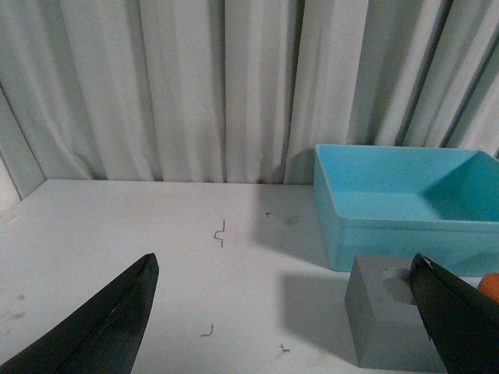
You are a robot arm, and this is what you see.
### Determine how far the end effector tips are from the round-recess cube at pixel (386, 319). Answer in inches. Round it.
10

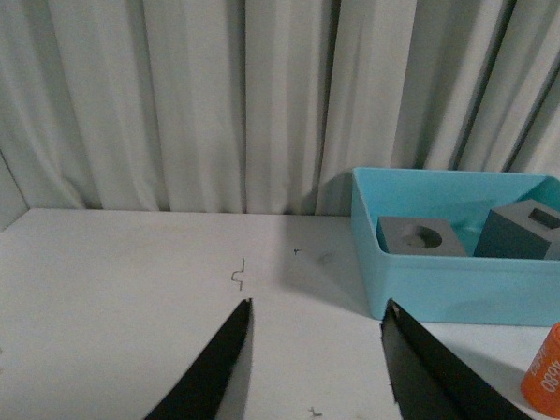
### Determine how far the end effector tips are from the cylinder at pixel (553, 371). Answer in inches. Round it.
14

